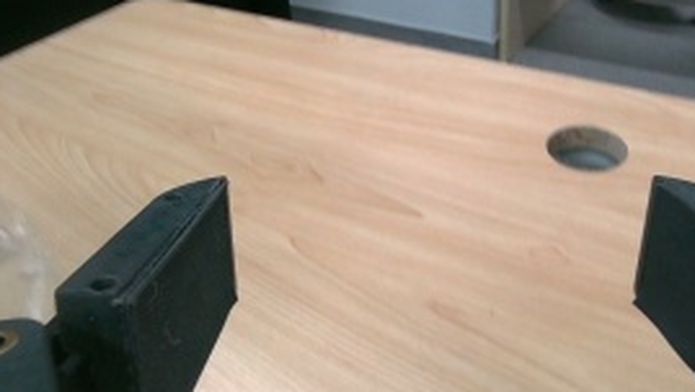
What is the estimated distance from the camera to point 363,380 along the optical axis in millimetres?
244

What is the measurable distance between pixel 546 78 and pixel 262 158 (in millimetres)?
216

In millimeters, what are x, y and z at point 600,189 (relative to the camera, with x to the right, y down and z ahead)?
(144, -4, 308)

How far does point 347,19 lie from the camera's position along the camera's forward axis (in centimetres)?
188.7

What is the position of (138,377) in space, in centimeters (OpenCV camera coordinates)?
(-2.4, 2.1, 6.9)

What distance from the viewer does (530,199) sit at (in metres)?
0.311

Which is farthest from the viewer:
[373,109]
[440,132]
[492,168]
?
[373,109]

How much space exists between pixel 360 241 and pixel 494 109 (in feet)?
0.490

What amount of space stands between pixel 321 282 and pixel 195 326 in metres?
0.206

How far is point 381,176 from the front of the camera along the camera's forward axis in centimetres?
34.5

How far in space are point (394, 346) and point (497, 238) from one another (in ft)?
0.273

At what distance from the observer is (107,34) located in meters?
0.589

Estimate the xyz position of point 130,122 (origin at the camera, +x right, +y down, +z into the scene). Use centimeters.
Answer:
(-16.6, -5.7, 44.1)

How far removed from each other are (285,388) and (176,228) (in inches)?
7.19

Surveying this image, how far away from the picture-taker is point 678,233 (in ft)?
0.276

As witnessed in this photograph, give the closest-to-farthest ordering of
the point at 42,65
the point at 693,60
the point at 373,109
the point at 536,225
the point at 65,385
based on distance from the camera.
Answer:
the point at 65,385
the point at 536,225
the point at 373,109
the point at 42,65
the point at 693,60

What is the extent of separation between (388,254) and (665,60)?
1.506 meters

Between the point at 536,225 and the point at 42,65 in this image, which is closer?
the point at 536,225

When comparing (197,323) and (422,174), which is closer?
(197,323)

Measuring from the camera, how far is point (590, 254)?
0.900ft

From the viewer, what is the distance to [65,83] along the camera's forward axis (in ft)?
1.677

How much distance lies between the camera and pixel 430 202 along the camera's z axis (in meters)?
0.321

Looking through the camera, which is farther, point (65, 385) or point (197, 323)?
point (197, 323)
